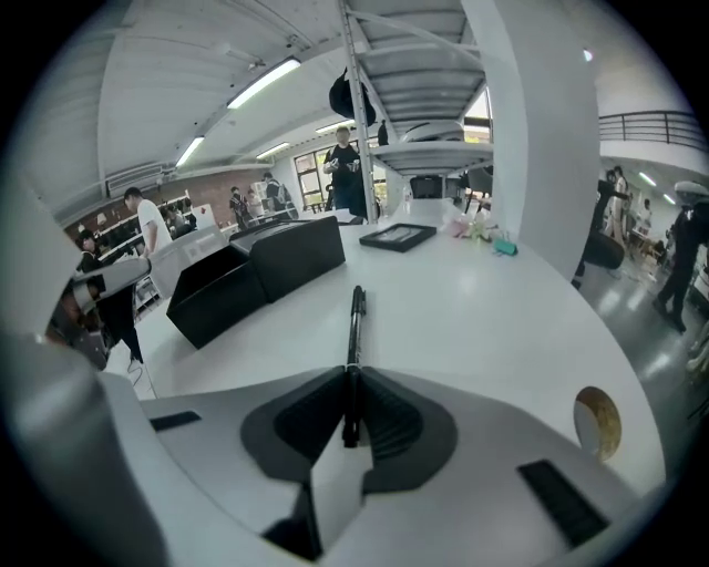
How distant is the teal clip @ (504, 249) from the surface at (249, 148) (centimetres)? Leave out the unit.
594.7
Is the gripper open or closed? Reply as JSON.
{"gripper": "closed"}
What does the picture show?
A fisheye view from a gripper over a white table with a pen, black containers and small clips, in a busy room with several people and metal shelving.
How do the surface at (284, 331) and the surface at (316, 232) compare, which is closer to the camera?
surface at (284, 331)
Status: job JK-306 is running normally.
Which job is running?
JK-306
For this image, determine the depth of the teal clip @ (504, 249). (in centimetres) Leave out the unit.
24.7
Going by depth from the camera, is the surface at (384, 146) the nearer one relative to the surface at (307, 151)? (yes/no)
yes
